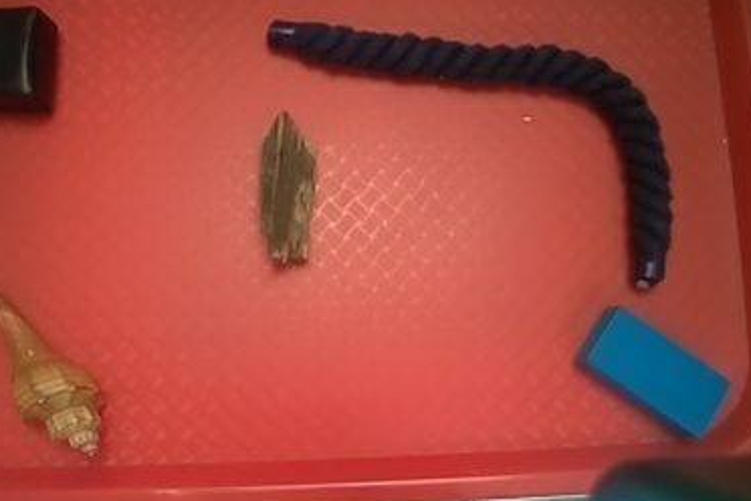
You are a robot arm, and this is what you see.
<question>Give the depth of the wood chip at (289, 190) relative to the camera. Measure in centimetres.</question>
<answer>28.2 centimetres</answer>
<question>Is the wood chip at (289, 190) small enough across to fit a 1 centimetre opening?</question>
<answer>no</answer>
